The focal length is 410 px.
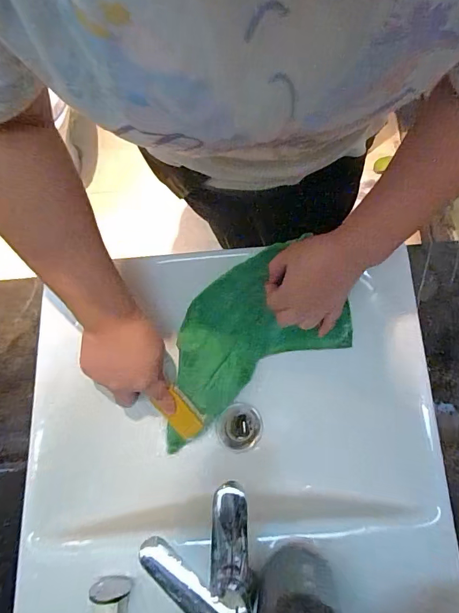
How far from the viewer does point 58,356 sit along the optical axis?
21.35 inches

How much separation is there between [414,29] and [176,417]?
19.68 inches

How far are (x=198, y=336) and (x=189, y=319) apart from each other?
0.087 feet

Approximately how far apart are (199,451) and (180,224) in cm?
103.6

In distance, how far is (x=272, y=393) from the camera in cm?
57.1

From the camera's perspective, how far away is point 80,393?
54.9cm

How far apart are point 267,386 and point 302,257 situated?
215 millimetres

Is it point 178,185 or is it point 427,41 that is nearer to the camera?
point 427,41

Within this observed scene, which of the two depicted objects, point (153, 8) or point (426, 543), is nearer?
point (153, 8)

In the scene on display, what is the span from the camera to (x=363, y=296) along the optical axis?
1.633 ft

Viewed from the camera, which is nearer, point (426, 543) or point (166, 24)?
point (166, 24)

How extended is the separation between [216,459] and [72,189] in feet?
1.25

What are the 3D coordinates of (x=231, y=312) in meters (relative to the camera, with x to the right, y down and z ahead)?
(0.004, 0.006, 0.545)

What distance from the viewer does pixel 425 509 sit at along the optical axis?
439 millimetres

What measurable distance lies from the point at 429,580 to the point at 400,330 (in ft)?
0.83

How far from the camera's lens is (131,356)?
47.8cm

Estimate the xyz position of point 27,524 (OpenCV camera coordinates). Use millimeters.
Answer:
(-216, 232, 488)

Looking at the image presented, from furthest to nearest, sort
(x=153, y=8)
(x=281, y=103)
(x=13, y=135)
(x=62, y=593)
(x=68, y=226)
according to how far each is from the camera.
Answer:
(x=62, y=593) > (x=68, y=226) > (x=13, y=135) > (x=281, y=103) > (x=153, y=8)

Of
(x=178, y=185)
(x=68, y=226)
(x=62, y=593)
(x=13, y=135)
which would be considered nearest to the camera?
(x=13, y=135)

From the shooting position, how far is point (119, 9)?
0.20 m

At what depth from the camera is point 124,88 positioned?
24.6 cm

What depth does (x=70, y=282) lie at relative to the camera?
1.402 ft

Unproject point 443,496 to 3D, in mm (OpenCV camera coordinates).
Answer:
(233, 204, 438)
